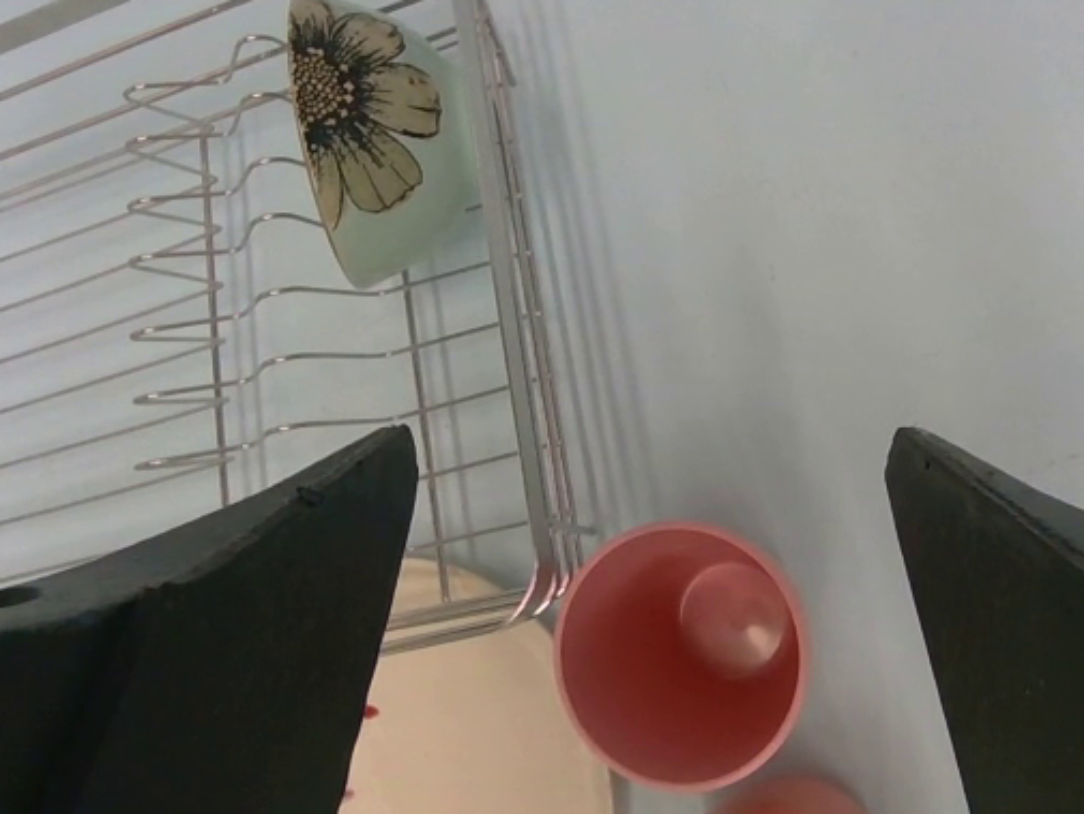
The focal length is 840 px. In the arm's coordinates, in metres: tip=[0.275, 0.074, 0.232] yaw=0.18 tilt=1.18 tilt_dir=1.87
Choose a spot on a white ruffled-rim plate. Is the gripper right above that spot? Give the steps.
White ruffled-rim plate: at (471, 767)
Going straight down, the gripper lands at: (799, 509)
Gap right in the picture ≈ -0.143 m
Gap up in the picture ≈ -0.106 m
Picture right, in the arm's axes = (cos(yaw), sin(yaw)) = (cos(0.18), sin(0.18)) = (0.984, 0.179)
Picture up, in the arm's axes = (-sin(yaw), cos(yaw)) = (-0.179, 0.984)
Move = gap right × picture right + gap up × picture up = -0.143 × (0.984, 0.179) + (-0.106) × (-0.179, 0.984) = (-0.122, -0.130) m
New position = tip + move = (0.275, 0.074) + (-0.122, -0.130) = (0.153, -0.056) m
Distance to move = √((-0.122)² + (-0.130)²) = 0.178 m
Lined up (within 0.02 m)? 0.178 ≥ 0.02, so no
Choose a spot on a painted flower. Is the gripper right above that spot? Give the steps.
Painted flower: at (357, 97)
Going straight down, the gripper lands at: (799, 509)
Gap right in the picture ≈ -0.132 m
Gap up in the picture ≈ 0.139 m
Picture right, in the arm's axes = (cos(yaw), sin(yaw)) = (cos(0.18), sin(0.18)) = (0.984, 0.179)
Picture up, in the arm's axes = (-sin(yaw), cos(yaw)) = (-0.179, 0.984)
Move = gap right × picture right + gap up × picture up = -0.132 × (0.984, 0.179) + 0.139 × (-0.179, 0.984) = (-0.155, 0.113) m
New position = tip + move = (0.275, 0.074) + (-0.155, 0.113) = (0.120, 0.187) m
Distance to move = √((-0.155)² + 0.113²) = 0.192 m
Lined up (within 0.02 m)? 0.192 ≥ 0.02, so no
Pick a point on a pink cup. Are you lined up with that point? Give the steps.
Pink cup: at (681, 638)
Going straight down, the gripper lands at: (799, 509)
Gap right in the picture ≈ -0.049 m
Gap up in the picture ≈ -0.052 m
Picture right, in the arm's axes = (cos(yaw), sin(yaw)) = (cos(0.18), sin(0.18)) = (0.984, 0.179)
Picture up, in the arm's axes = (-sin(yaw), cos(yaw)) = (-0.179, 0.984)
Move = gap right × picture right + gap up × picture up = -0.049 × (0.984, 0.179) + (-0.052) × (-0.179, 0.984) = (-0.039, -0.060) m
New position = tip + move = (0.275, 0.074) + (-0.039, -0.060) = (0.236, 0.014) m
Distance to move = √((-0.039)² + (-0.060)²) = 0.072 m
Lined up (within 0.02 m)? 0.072 ≥ 0.02, so no
